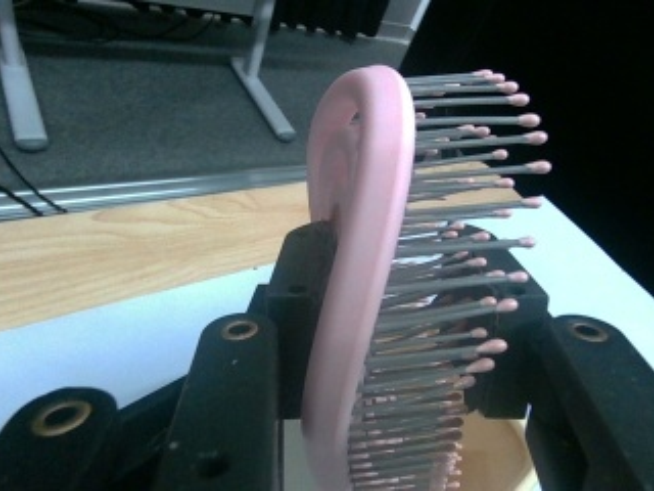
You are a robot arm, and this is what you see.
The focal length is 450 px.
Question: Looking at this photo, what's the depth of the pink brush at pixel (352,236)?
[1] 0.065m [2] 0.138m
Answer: 1

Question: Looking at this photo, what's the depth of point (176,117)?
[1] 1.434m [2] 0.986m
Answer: 1

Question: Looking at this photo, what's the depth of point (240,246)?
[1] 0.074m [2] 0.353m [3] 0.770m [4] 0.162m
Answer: 2

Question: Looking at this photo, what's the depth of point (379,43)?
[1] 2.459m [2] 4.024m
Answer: 1

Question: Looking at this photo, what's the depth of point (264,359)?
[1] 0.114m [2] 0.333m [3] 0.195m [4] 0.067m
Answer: 4

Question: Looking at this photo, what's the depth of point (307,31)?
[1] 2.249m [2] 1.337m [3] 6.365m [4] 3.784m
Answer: 1

